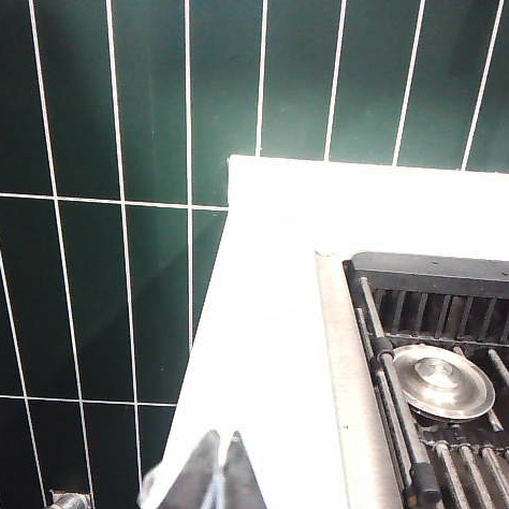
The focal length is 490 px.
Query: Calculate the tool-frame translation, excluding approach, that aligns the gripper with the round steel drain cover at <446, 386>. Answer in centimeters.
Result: 14.2 cm right, then 19.6 cm down
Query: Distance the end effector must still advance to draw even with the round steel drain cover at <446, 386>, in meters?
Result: ~0.219 m
